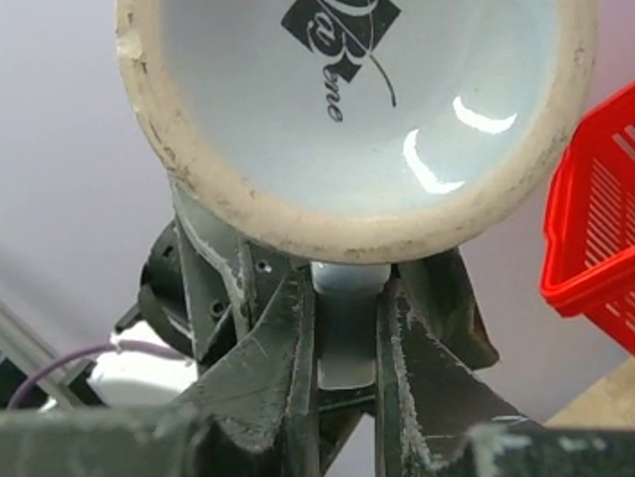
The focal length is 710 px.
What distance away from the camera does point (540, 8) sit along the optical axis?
9.5 centimetres

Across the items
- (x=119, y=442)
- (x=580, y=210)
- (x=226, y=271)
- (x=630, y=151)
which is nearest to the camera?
(x=119, y=442)

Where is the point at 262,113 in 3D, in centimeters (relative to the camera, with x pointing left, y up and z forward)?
(0.7, 1.7, 9.6)

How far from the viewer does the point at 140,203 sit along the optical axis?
2.614ft

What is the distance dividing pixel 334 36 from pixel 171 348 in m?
0.417

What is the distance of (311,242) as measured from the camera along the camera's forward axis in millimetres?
93

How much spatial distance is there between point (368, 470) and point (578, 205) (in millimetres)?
444

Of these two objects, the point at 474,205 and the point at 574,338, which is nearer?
the point at 474,205

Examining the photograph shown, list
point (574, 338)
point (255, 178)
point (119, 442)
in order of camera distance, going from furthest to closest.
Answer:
point (574, 338) → point (255, 178) → point (119, 442)

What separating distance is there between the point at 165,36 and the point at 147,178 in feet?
2.355

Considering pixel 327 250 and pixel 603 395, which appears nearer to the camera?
pixel 327 250

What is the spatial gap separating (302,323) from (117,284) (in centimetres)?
75.0

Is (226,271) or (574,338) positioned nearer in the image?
(226,271)

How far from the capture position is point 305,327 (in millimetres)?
112

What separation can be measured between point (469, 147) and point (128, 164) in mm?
729

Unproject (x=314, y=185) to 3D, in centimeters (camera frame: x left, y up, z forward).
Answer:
(0.0, 0.7, 9.5)

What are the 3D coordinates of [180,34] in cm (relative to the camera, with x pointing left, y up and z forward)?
(1.8, 2.7, 9.2)

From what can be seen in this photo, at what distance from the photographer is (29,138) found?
786 mm

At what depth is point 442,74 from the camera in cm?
9.9

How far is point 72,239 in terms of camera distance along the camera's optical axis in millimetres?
815

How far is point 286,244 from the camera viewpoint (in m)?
0.093

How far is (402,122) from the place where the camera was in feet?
0.324

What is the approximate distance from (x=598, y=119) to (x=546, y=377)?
310 mm
